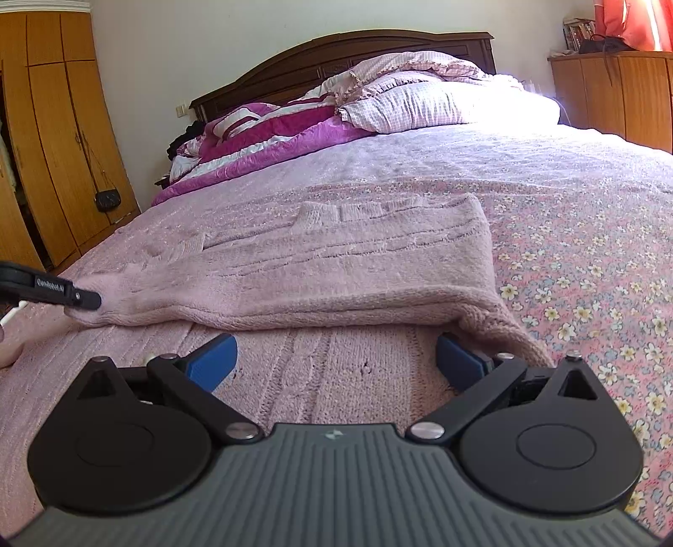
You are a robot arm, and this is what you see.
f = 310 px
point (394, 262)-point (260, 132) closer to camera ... point (394, 262)
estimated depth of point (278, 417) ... 5 inches
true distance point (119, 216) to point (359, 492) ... 111 inches
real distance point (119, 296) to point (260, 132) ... 58 inches
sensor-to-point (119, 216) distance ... 85 inches
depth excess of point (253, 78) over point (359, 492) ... 70 inches
